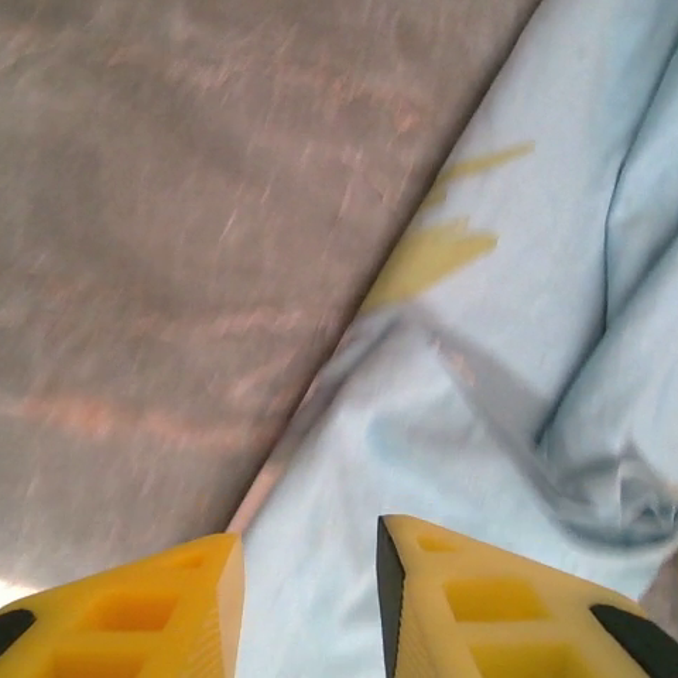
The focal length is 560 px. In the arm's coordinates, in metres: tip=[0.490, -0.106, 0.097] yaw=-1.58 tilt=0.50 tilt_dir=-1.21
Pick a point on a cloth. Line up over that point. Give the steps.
Cloth: pixel (545, 367)
Going straight down, the gripper lands at: (187, 394)
Error right in the image ≈ 0.142 m
Error up in the image ≈ -0.015 m (measured parallel to the ground, though from here the point appears above the landing spot)
Image right, in the arm's axes = (cos(yaw), sin(yaw)) = (cos(-1.58), sin(-1.58)) = (-0.009, -1.000)
Image up, in the arm's axes = (-sin(yaw), cos(yaw)) = (1.000, -0.009)
Move = error right × image right + error up × image up = 0.142 × (-0.009, -1.000) + (-0.015) × (1.000, -0.009) = (-0.016, -0.142) m
New position = tip + move = (0.490, -0.106) + (-0.016, -0.142) = (0.474, -0.248) m
Length of the move = √((-0.016)² + (-0.142)²) = 0.143 m
Lined up to begin with (within 0.02 m)? 0.143 ≥ 0.02, so no
